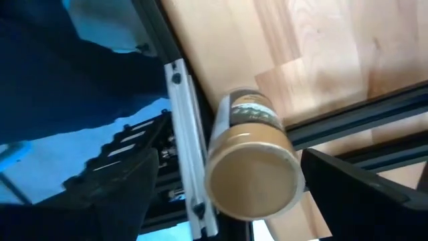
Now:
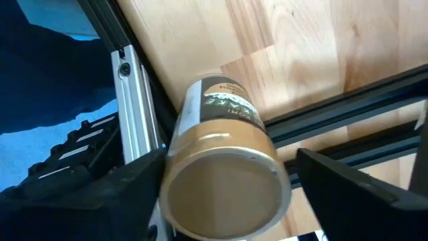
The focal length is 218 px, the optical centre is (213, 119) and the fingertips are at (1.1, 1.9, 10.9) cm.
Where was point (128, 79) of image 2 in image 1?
[179, 86]
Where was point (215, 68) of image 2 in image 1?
[250, 78]
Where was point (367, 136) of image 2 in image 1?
[392, 140]
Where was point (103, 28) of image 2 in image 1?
[160, 44]
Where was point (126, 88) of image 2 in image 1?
[178, 93]
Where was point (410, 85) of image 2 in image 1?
out of view
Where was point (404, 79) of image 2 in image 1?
[424, 88]
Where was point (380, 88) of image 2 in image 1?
[401, 95]
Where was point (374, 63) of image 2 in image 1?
[395, 72]
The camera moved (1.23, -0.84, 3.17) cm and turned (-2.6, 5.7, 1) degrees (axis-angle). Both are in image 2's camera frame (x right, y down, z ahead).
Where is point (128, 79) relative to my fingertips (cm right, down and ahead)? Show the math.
Match in image 1: (179, 86)
Lens distortion: small
With the camera's turn undone = (179, 86) rotated by (2.6, -5.7, -1) degrees = (155, 76)
Parallax in x = 155 - 128 = 27 px
Pixels from centre = 155 - 213 = -58 px
Depth = (focal length * move right - pixels from centre * move ahead) / parallax = (218 * 1.23 - (-58) * 3.17) / 27 = (268.14 - (-183.86)) / 27 = 452 / 27 = 16.7 cm
Right of the camera = (x - centre x) * depth / focal length = (128 - 213) * 16.7 / 218 = -6.5 cm
Down from the camera = (y - centre y) * depth / focal length = (79 - 119) * 16.7 / 218 = -3.1 cm
Offset = (right, down, depth) - fingertips = (-6.5, -3.1, 16.7) - (1.1, 1.9, 10.9) = (-7.6, -5.0, 5.8) cm
Between the fingers? no
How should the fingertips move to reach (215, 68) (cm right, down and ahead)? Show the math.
Match in image 1: (250, 78)
Lens distortion: small, but there's too little parallax to triangulate reliably
Depth ≈ 18.3 cm
Right of the camera = (x - centre x) * depth / focal length = (215 - 213) * 18.3 / 218 = 0.2 cm
Down from the camera = (y - centre y) * depth / focal length = (68 - 119) * 18.3 / 218 = -4.3 cm
Offset = (right, down, depth) - fingertips = (0.2, -4.3, 18.3) - (1.1, 1.9, 10.9) = (-0.9, -6.2, 7.4) cm
Between the fingers? no
